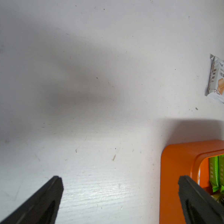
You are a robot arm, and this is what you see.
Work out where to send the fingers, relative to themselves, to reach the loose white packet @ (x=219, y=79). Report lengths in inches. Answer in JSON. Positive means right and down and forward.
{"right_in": 7.9, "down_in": -0.9, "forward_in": 7.6}
